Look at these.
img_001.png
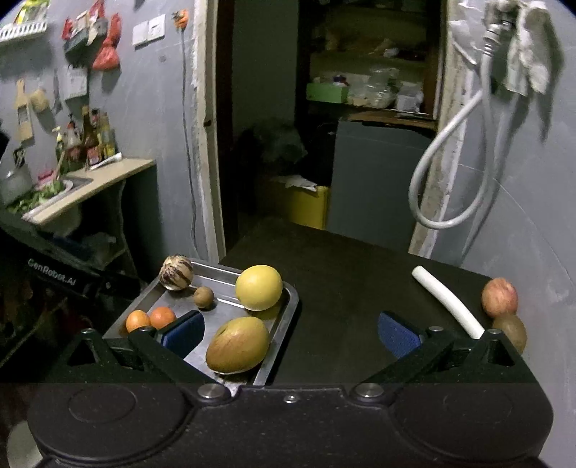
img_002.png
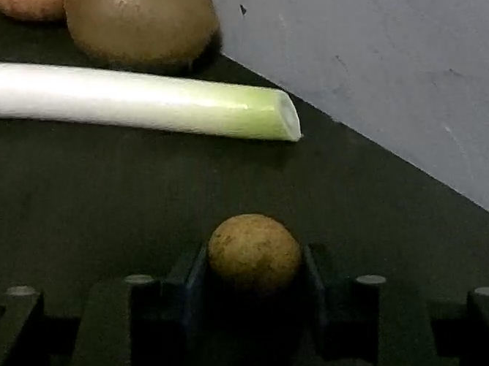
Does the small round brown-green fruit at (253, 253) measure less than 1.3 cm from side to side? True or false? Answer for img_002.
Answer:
false
